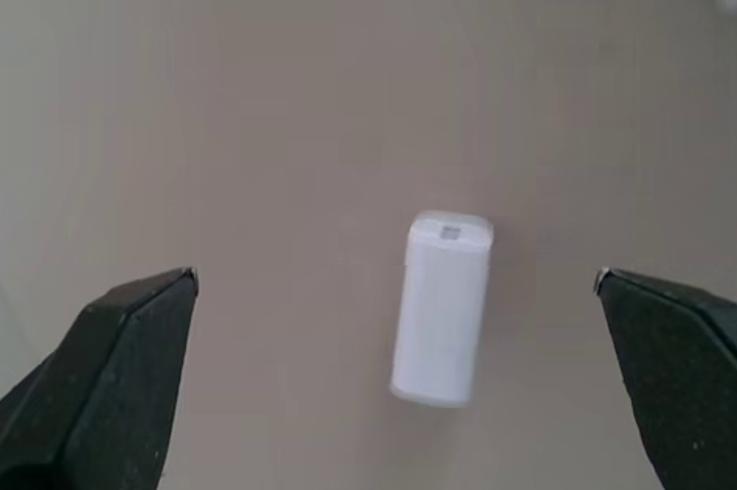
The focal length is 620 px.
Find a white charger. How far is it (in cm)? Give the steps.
Position in the image: (444, 309)
Opposite edges: (401, 303), (482, 314)
Size in the image = √((482 - 401)² + (314 - 303)²) = 82 px
Real size ≈ 2.1 cm
Depth = focal length · real size / size in the image = 620 · 2.1 / 82 = 15.9 cm
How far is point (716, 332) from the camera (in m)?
0.072
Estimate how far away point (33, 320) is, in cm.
23.3
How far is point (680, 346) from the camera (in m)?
0.078
